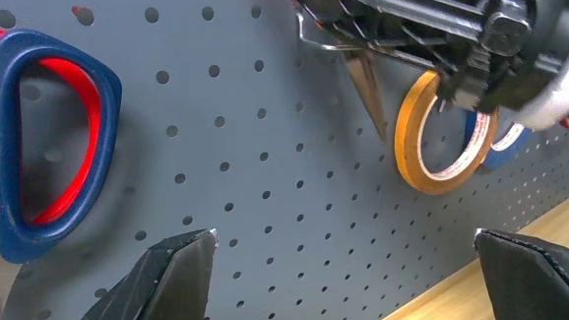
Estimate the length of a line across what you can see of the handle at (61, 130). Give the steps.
Actual size ≈ 7.1 cm
Endpoints: (61, 41), (61, 239)
Apparent size = 239 - 41 = 198 px
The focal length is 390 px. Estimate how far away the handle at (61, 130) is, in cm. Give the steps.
Depth = focal length · actual size / apparent size = 390 · 7.1 / 198 = 14.0 cm
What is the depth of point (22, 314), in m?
0.175
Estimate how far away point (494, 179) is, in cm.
40.0
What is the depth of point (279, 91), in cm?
20.9
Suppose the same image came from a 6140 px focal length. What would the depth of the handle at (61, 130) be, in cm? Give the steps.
Depth = focal length · actual size / apparent size = 6140 · 7.1 / 198 = 220.2 cm
